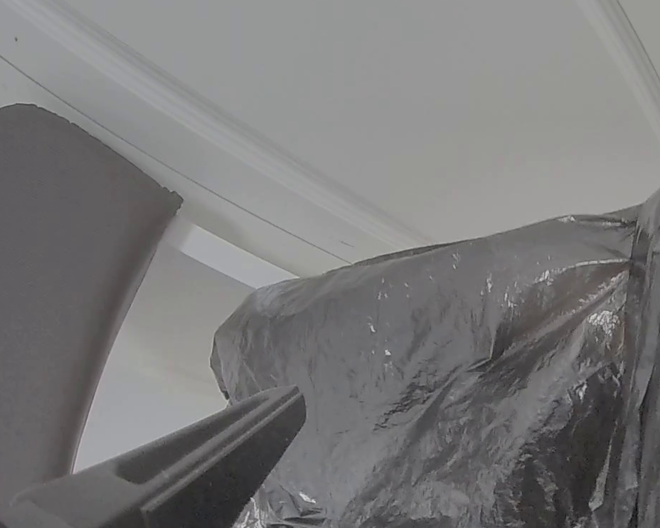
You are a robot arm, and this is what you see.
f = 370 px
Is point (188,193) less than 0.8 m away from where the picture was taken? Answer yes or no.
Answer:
yes
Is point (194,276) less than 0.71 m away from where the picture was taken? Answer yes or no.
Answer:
yes
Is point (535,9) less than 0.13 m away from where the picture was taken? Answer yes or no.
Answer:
no
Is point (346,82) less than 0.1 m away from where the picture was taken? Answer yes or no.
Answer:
no
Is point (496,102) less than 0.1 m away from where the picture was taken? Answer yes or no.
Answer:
no
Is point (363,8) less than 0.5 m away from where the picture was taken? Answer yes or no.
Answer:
yes
